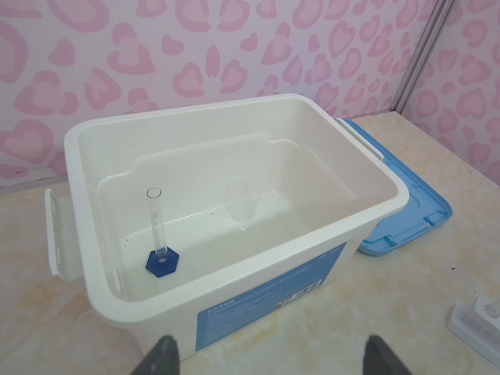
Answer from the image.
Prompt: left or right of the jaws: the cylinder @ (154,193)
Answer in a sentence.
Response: In the photo, the cylinder @ (154,193) is found to the left of the gripper.

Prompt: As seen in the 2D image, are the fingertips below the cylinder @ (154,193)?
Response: Yes.

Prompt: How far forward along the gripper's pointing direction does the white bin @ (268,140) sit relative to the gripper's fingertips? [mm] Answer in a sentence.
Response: The fingertips would draw level with the white bin @ (268,140) after a forward move of 396 mm.

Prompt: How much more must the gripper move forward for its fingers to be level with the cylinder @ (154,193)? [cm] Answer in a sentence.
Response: In the pointing direction, the distance still to close between the jaws and the cylinder @ (154,193) is 30.6 cm.

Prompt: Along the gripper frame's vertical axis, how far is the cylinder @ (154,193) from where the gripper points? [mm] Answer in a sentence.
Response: The up/down offset of the cylinder @ (154,193) from the tool axis, in the end effector's frame, is 116 mm down.

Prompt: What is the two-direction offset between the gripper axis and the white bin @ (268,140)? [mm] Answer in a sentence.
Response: Aligning the claw with the white bin @ (268,140) in the gripper frame takes 7 mm to the right and 78 mm down.

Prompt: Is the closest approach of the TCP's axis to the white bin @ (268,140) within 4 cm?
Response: no

